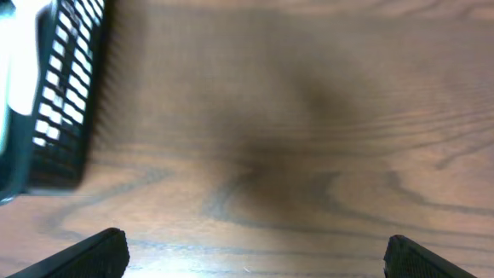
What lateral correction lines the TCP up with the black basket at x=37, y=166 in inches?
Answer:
Left 5.9 inches.
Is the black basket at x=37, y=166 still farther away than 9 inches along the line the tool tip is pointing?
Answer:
No.
